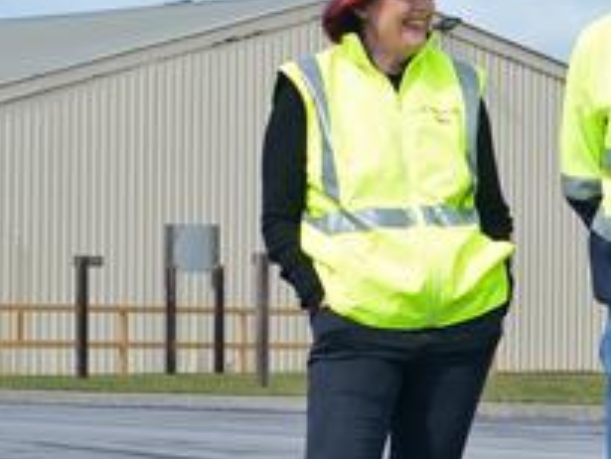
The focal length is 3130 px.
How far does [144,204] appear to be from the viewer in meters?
47.8

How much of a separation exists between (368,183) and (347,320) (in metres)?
0.34

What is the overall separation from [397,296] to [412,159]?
34 cm

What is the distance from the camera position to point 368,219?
736 cm

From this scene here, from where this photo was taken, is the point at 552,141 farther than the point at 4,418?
Yes

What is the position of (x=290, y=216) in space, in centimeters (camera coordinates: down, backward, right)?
(-3, -746, -4)

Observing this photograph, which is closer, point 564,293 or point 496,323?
point 496,323

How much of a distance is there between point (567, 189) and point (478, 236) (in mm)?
335

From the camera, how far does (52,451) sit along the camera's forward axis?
22.1 meters

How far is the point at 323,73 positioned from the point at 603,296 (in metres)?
0.91

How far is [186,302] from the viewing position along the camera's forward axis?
48.8 metres

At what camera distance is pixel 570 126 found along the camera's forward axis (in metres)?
7.62

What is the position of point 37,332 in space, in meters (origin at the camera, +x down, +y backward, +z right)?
(1.52, -46.79, -3.97)

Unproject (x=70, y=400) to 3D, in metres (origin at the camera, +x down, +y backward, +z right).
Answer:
(1.94, -35.63, -2.65)

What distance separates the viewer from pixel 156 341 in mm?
48065

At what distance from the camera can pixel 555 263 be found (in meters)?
53.5

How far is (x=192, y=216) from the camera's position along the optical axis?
4840 centimetres

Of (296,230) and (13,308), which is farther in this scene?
(13,308)

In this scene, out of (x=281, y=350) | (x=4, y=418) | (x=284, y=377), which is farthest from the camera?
(x=281, y=350)

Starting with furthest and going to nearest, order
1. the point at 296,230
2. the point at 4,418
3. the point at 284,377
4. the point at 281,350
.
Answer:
the point at 281,350 > the point at 284,377 > the point at 4,418 > the point at 296,230

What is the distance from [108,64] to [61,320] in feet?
12.8

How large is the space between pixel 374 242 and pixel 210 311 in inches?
1633

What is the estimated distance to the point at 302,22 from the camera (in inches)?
1944
